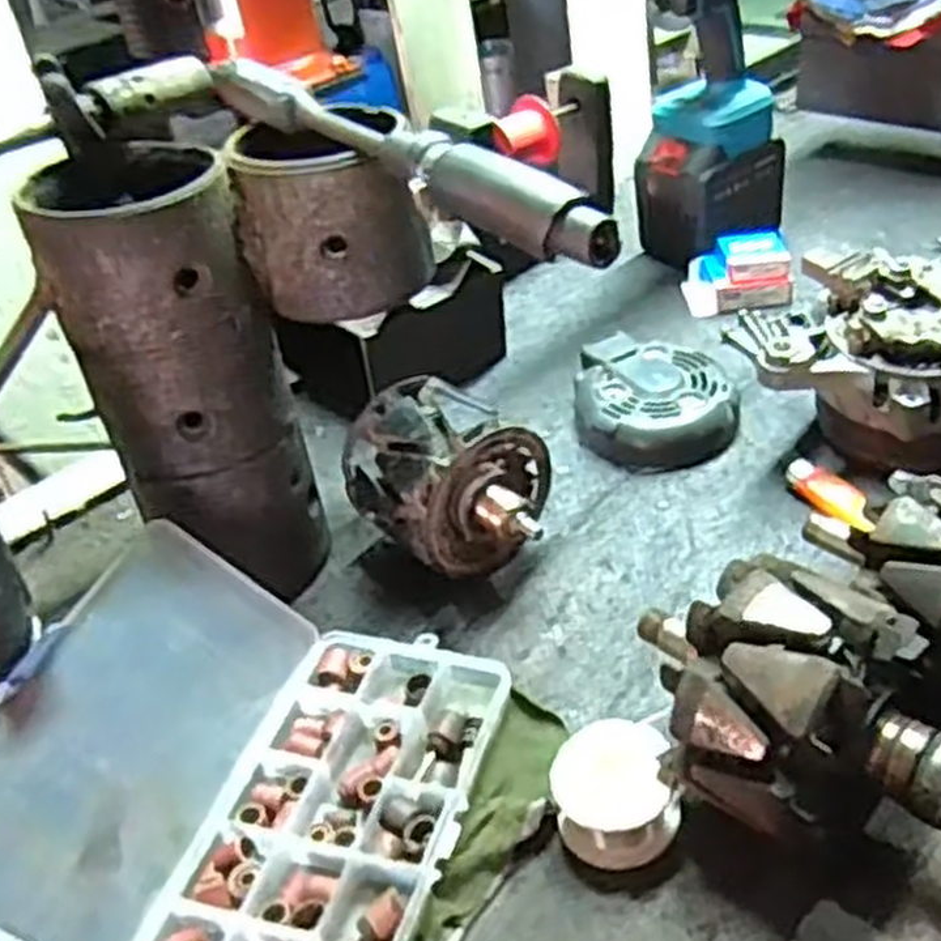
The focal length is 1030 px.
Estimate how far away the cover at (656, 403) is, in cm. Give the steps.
Edges: (573, 402), (739, 402)
True span ≈ 10.9 cm
Span in the image = 739 - 573 = 166 px
Distance from the camera = focal length · true span / span in the image = 1030 · 10.9 / 166 = 67.6 cm
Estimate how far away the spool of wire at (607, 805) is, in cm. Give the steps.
Edges: (615, 718), (615, 873)
True span ≈ 6.7 cm
Span in the image = 873 - 718 = 155 px
Distance from the camera = focal length · true span / span in the image = 1030 · 6.7 / 155 = 44.5 cm
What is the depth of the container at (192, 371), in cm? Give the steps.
Edges: (137, 142), (280, 598)
True span ≈ 24.2 cm
Span in the image = √((280 - 137)² + (598 - 142)²) = 478 px
Distance from the camera = focal length · true span / span in the image = 1030 · 24.2 / 478 = 52.1 cm
